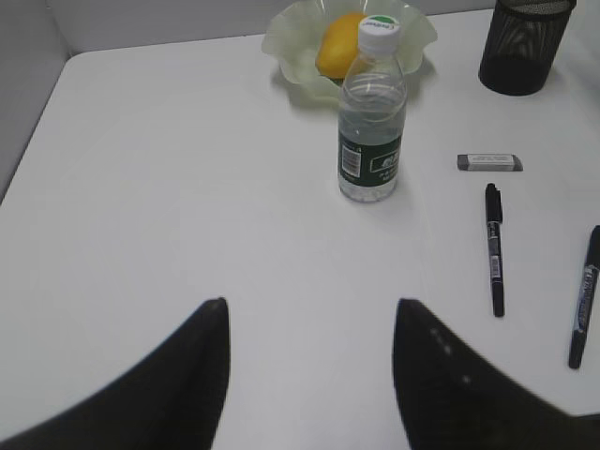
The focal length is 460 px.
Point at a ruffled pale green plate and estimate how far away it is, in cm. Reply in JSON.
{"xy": [294, 32], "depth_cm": 61.5}
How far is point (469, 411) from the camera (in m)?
0.072
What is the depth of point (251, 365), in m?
0.356
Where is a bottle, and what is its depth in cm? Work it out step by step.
Location: (373, 88)
Edges: (339, 105), (404, 112)
Apparent size = sqrt((404 - 339)^2 + (112 - 105)^2) = 65 px
Real size ≈ 5.3 cm
Depth = focal length * real size / apparent size = 460 * 5.3 / 65 = 37.5 cm
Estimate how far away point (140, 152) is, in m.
0.527
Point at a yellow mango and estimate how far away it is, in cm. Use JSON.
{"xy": [338, 51], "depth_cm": 55.5}
